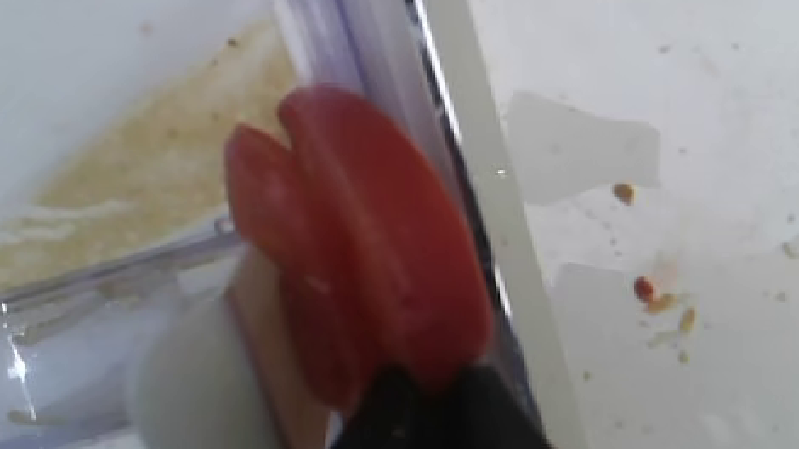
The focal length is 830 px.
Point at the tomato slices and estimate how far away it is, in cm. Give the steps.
Pixel: (356, 250)
Edge pixels: (291, 92), (422, 383)
Size in pixels = √((422 - 291)² + (383 - 92)²) = 319 px
Physical size ≈ 4.8 cm
Distance = focal length · physical size / size in pixels = 830 · 4.8 / 319 = 12.5 cm
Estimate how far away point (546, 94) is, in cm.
15.1
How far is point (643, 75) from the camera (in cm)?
15.1
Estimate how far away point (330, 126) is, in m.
0.121
